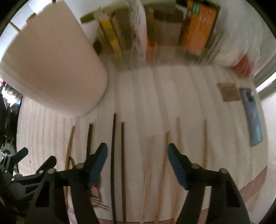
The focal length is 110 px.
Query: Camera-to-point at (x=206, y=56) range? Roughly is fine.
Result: It's 18 centimetres away.
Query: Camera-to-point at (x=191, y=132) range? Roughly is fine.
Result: It's 18 centimetres away.
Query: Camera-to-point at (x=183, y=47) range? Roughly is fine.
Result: It's 17 centimetres away.
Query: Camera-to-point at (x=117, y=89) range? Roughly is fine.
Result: It's 21 centimetres away.
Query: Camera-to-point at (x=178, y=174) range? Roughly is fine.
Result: It's 8 centimetres away.
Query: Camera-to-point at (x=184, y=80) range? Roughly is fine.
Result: It's 20 centimetres away.
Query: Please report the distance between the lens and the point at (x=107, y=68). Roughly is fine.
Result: Estimated at 23 centimetres.
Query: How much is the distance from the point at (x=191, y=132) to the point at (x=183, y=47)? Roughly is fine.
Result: About 17 centimetres, straight-line.
